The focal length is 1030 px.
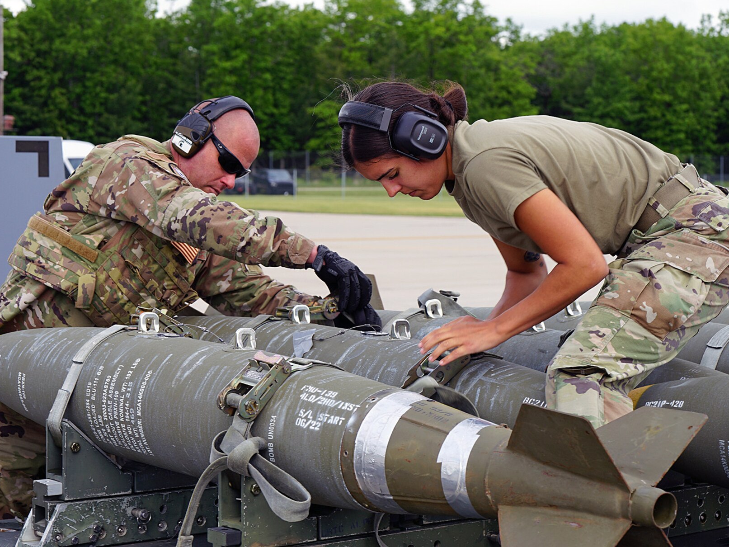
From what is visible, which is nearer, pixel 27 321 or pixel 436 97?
pixel 436 97

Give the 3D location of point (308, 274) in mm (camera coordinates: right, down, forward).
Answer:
(-881, 17, 15988)

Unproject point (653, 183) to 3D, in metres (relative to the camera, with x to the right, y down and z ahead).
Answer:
(0.94, -0.29, 3.34)

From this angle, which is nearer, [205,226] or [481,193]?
[481,193]

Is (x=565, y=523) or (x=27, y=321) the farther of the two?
(x=27, y=321)

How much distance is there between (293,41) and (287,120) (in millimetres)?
7266

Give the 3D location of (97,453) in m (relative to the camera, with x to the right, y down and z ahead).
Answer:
(-0.91, 0.61, 3.47)

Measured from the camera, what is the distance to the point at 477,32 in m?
72.3

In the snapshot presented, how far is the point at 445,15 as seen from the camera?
7304 centimetres

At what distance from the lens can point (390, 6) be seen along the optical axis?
75.1 metres

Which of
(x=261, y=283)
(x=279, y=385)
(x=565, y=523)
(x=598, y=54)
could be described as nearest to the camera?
(x=565, y=523)

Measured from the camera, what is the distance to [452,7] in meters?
76.0

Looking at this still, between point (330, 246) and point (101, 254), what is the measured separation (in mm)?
17258

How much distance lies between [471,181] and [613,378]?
719 millimetres

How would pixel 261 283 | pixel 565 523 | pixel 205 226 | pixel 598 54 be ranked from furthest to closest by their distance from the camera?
1. pixel 598 54
2. pixel 261 283
3. pixel 205 226
4. pixel 565 523

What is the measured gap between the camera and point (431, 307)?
4621 millimetres

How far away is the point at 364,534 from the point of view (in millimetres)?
3173

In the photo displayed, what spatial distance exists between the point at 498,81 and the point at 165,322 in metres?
69.5

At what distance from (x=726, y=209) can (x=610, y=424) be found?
1178mm

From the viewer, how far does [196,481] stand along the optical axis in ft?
12.2

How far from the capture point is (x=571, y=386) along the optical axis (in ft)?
9.65

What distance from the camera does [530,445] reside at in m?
2.39

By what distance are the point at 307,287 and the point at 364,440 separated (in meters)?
11.5
